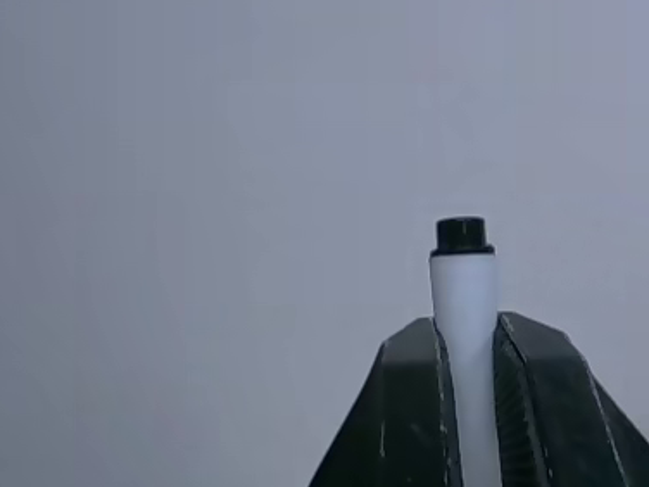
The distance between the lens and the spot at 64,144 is 80.5 cm.
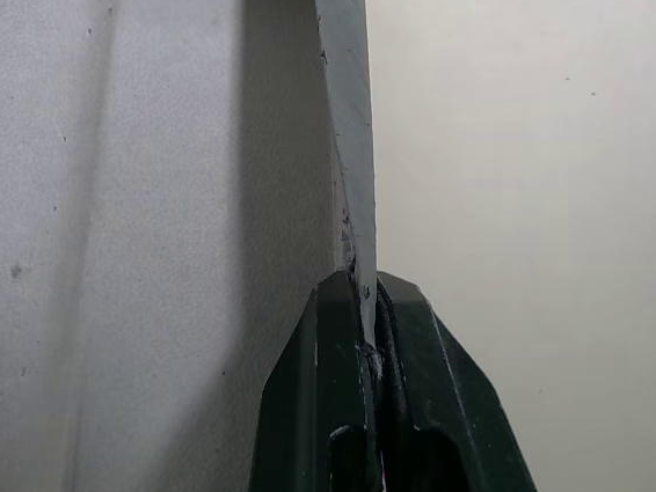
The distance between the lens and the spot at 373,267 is 8.4 cm.
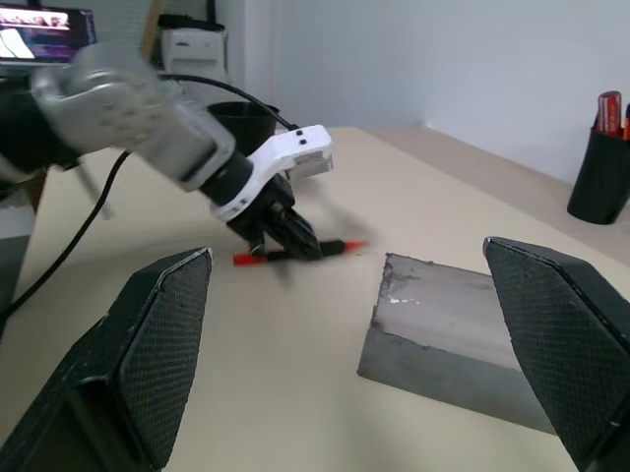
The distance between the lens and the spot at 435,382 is 25.3 cm.
